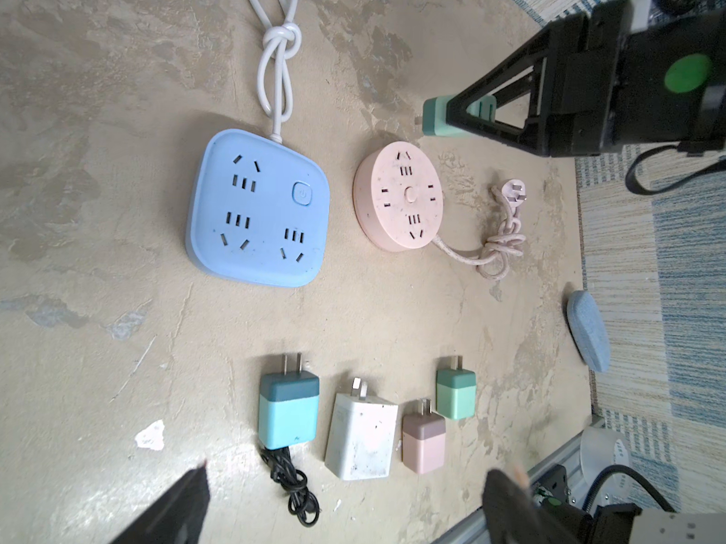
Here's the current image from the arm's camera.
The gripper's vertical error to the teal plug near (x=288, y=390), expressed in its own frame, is 9 cm down.
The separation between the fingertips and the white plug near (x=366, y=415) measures 18 cm.
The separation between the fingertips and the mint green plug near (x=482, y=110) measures 23 cm.
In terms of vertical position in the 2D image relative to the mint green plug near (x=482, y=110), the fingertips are further down.
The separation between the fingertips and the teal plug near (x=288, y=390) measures 15 cm.
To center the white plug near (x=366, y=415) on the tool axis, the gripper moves 1 cm to the right and 13 cm down.
